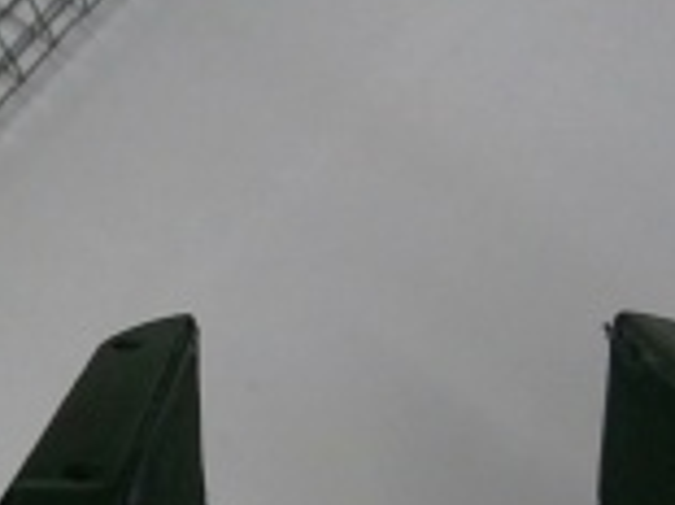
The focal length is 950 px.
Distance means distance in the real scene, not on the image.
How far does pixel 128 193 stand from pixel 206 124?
0.026 m

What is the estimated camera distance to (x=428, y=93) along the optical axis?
234 millimetres

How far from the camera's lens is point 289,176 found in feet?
0.753

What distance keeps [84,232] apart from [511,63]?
0.112 m

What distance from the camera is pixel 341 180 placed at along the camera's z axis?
0.227 m

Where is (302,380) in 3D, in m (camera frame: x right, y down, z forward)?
(-0.008, 0.028, 0.207)

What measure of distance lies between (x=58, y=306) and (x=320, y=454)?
0.239ft

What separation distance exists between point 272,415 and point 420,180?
6.5cm

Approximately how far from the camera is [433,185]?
223 millimetres

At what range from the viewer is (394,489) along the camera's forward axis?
19.4 cm

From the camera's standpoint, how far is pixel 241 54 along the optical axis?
0.812ft

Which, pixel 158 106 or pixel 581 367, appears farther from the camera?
pixel 158 106

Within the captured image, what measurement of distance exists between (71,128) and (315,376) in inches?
3.73

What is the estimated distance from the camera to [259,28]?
25.1cm

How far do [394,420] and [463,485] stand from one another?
0.020 metres

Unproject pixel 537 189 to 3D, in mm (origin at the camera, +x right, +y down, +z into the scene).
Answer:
(46, -14, 219)

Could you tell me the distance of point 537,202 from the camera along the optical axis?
21.7cm

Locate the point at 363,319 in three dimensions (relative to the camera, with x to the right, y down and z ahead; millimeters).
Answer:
(6, 15, 211)

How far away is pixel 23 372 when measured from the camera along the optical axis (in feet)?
0.709
